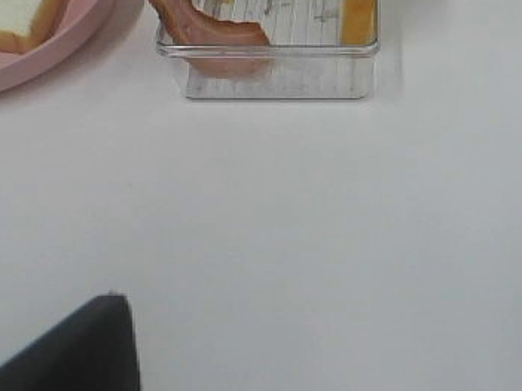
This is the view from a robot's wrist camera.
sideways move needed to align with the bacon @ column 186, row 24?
10.5 cm to the left
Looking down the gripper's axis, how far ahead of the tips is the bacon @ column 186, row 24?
roughly 34.9 cm
